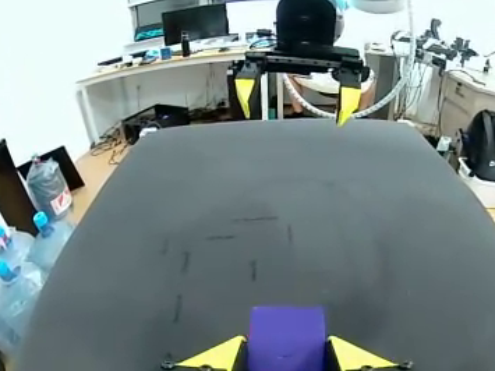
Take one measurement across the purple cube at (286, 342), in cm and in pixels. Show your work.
Real size ≈ 2.9 cm
Opposite edges: (247, 342), (324, 342)
Apparent size = 324 − 247 = 77 px
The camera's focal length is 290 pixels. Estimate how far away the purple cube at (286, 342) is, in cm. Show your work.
Distance = focal length × real size ÷ apparent size = 290 × 2.9 ÷ 77 = 10.9 cm
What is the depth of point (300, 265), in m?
0.341
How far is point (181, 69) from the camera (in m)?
2.615
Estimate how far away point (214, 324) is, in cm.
28.3
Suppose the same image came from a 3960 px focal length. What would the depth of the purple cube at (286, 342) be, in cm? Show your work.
Distance = focal length × real size ÷ apparent size = 3960 × 2.9 ÷ 77 = 149.1 cm
